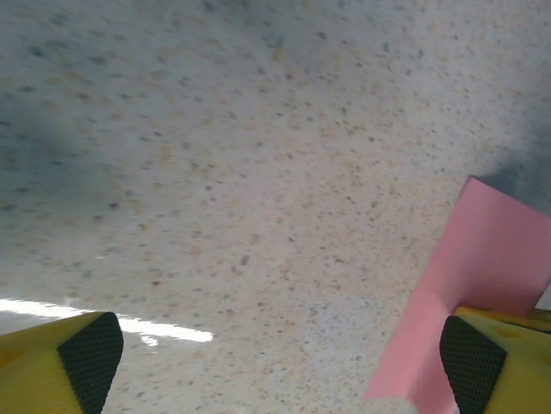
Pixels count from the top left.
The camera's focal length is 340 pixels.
required lateral move for the thin pink-red paper sheet seen at (491,262) = Right
TCP approach distance the thin pink-red paper sheet seen at (491,262) = 5.4 inches
